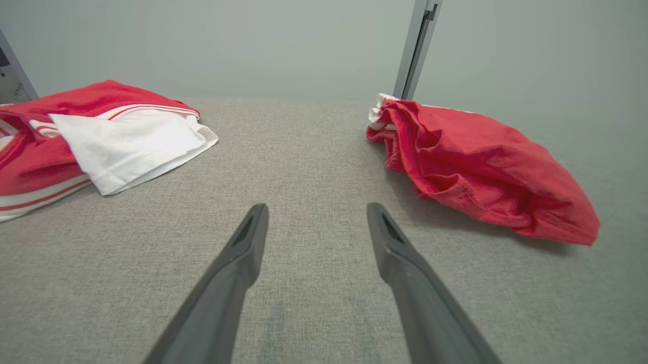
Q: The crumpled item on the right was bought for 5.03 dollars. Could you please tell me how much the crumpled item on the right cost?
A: 5.03 dollars
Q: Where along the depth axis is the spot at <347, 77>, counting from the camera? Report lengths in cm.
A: ~64.3 centimetres
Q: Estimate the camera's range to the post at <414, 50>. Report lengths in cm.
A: ~62.5 centimetres
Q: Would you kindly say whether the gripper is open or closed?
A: The gripper is open.
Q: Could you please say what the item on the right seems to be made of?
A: It seems to be made of soft fabric.
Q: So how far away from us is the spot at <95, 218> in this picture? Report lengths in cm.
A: ~18.3 centimetres
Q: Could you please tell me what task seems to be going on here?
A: The gripper seems to be handling or sorting pieces of clothing or cloth on a table.
